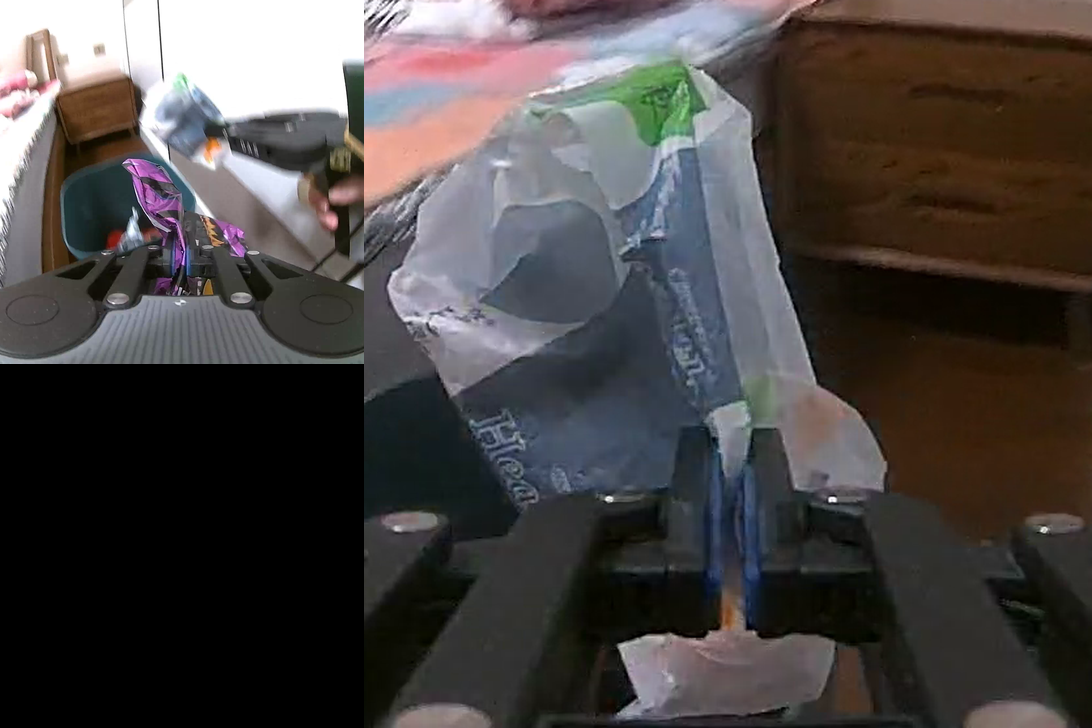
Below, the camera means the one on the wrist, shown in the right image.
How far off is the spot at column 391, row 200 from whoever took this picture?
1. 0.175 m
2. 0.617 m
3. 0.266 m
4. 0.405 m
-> 2.
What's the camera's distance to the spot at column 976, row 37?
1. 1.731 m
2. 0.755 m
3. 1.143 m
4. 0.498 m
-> 3.
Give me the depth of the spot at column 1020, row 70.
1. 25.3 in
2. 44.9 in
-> 2.
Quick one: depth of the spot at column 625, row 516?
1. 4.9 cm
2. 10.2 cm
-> 2.
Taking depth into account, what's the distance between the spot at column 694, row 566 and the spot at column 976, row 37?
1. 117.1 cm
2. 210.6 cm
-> 1.
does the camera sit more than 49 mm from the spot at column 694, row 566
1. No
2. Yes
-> 2.
